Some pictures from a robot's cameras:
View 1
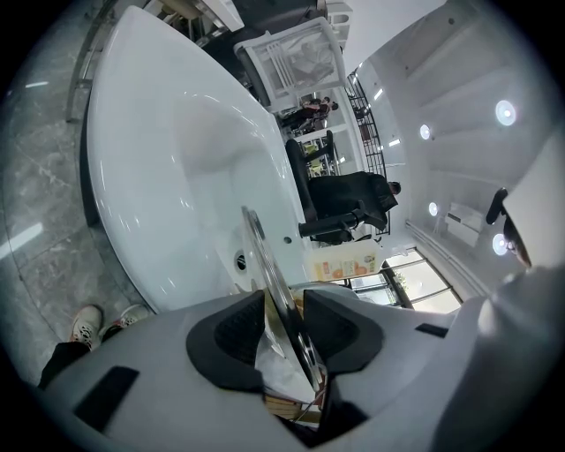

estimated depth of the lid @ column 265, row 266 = 100mm.
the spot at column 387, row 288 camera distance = 3316mm.
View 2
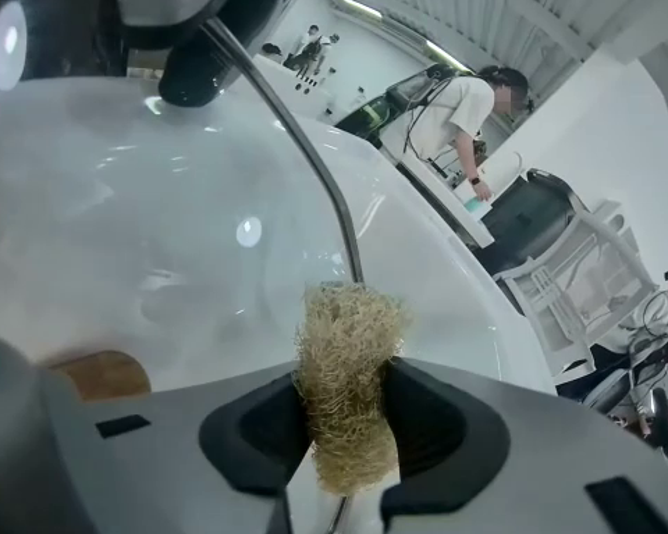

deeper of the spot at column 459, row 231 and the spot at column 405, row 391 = The spot at column 459, row 231.
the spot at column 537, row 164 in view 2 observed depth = 990mm.
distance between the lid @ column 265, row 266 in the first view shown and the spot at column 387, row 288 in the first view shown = 5023mm.
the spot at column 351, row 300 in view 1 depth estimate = 69mm.
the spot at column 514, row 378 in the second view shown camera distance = 133mm.
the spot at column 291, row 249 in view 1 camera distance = 333mm.
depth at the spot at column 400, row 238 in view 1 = 4367mm.
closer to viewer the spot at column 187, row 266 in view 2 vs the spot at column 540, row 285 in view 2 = The spot at column 187, row 266 in view 2.
